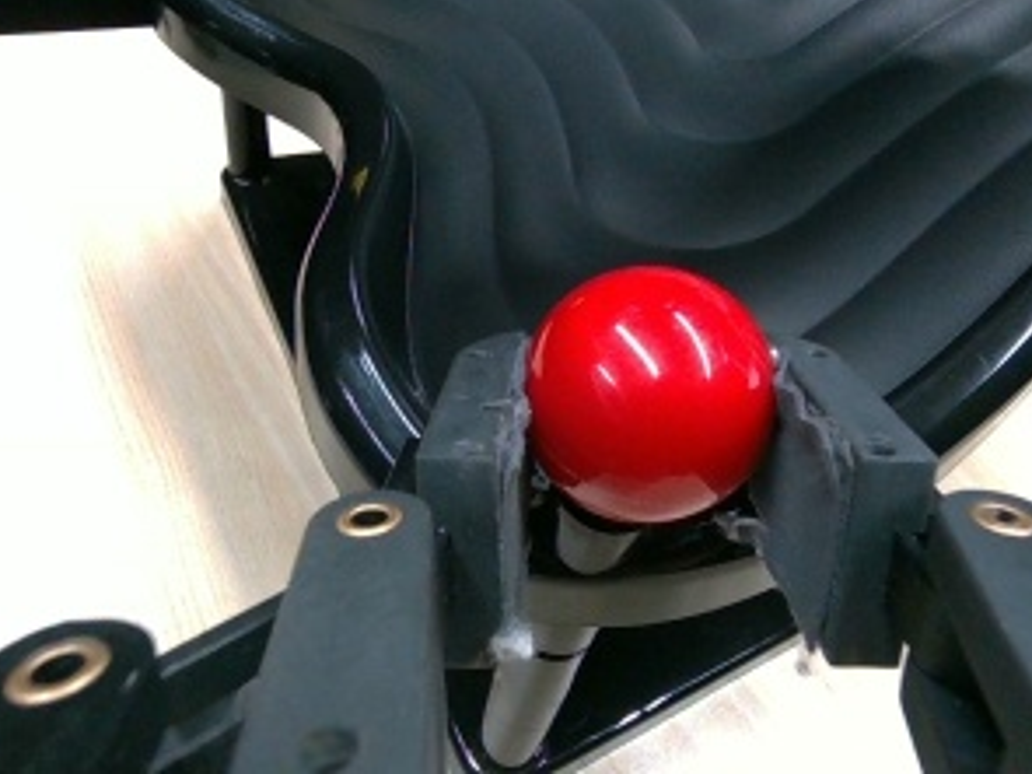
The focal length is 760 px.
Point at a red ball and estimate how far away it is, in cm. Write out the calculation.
Pixel: (648, 355)
Edge pixels: (650, 267), (650, 523)
Span in the image = 523 − 267 = 256 px
Actual span ≈ 3.1 cm
Depth = focal length × actual span / span in the image = 760 × 3.1 / 256 = 9.2 cm
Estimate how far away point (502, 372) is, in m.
0.09
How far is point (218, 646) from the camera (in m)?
0.06
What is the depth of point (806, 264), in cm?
14.5
